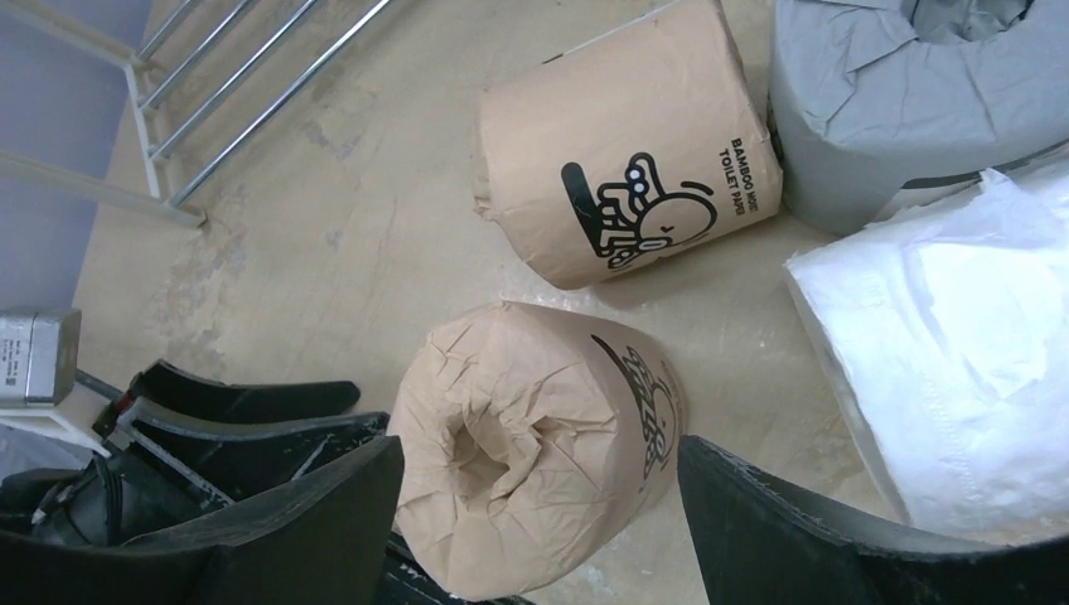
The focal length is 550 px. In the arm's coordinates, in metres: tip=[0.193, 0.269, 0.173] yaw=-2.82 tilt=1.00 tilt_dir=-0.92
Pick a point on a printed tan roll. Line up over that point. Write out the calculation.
Printed tan roll: pixel (625, 154)
Where the gripper would land: (596, 436)
Error right in the picture ≈ 0.008 m
Error up in the picture ≈ 0.110 m
Picture right, in the arm's axes = (cos(yaw), sin(yaw)) = (cos(-2.82), sin(-2.82)) = (-0.949, -0.316)
Picture up, in the arm's axes = (-sin(yaw), cos(yaw)) = (0.316, -0.949)
Move = error right * picture right + error up * picture up = 0.008 * (-0.949, -0.316) + 0.110 * (0.316, -0.949) = (0.027, -0.107) m
Goal = tip + move = (0.193, 0.269) + (0.027, -0.107) = (0.220, 0.162) m
Distance to move = sqrt(0.027^2 + (-0.107)^2) = 0.110 m
Lined up to begin with (within 0.02 m)? 0.110 >= 0.02, so no
